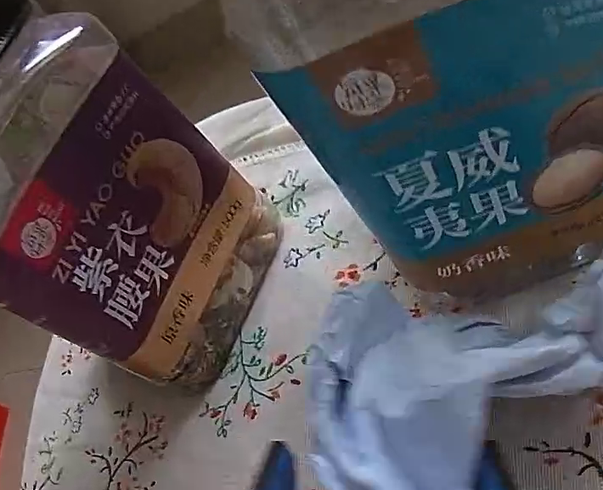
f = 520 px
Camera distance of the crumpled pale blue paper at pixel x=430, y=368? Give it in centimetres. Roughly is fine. 10 centimetres
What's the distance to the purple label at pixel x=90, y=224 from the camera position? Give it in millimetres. 161 millimetres
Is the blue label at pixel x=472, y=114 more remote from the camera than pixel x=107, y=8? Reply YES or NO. NO
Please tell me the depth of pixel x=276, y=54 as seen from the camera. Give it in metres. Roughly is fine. 0.10 metres
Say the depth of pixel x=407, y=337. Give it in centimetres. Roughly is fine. 12 centimetres
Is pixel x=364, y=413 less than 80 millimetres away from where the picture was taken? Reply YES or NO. NO
